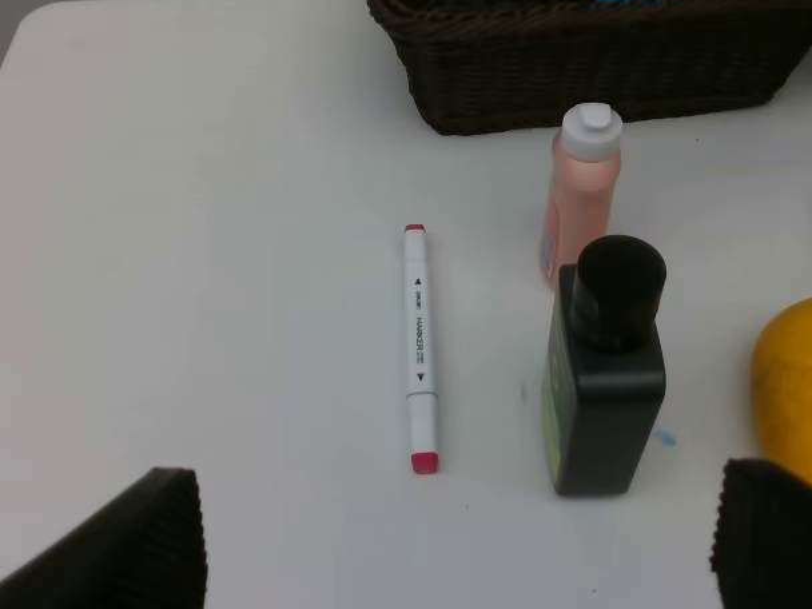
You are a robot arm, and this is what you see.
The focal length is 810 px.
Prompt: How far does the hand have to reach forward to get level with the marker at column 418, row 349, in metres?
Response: ~0.269 metres

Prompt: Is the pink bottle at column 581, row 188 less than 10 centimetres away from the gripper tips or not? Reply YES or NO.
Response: NO

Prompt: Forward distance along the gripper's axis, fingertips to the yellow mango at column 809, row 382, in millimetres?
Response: ~208 millimetres

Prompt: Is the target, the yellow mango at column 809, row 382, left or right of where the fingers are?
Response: Right

